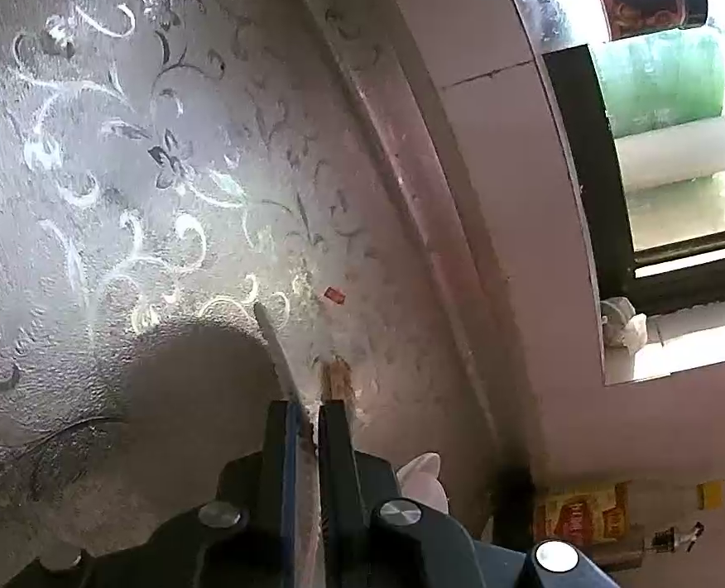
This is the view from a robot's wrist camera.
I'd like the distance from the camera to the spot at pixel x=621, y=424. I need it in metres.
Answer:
around 0.462 m
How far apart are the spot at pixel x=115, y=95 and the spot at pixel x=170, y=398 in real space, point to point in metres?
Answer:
around 0.095 m
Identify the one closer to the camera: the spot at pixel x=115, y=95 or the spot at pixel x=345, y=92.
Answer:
the spot at pixel x=115, y=95
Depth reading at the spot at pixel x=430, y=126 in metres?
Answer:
around 0.335 m
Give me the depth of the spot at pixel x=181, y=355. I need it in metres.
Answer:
around 0.148 m
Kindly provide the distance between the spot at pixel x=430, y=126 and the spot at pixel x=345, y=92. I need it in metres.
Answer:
around 0.065 m
